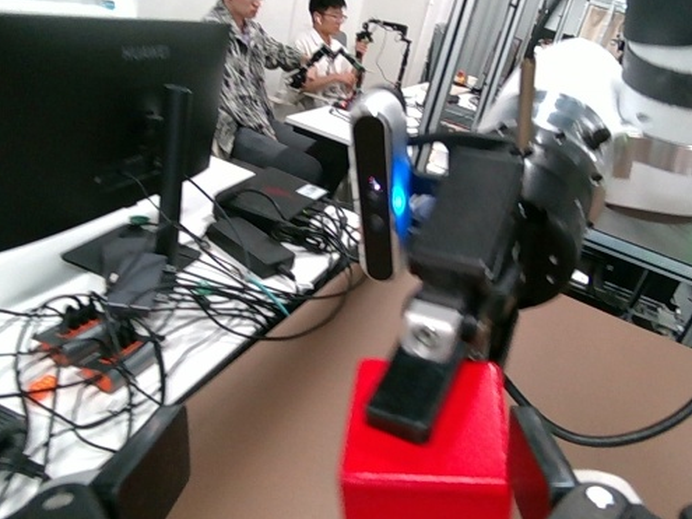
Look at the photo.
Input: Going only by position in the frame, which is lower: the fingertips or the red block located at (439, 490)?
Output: The red block located at (439, 490).
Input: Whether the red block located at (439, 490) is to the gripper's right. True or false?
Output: True.
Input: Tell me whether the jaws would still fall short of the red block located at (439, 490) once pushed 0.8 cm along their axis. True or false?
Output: True.
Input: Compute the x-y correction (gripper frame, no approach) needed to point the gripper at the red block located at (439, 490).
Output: 3.0 cm to the right; 3.5 cm down.
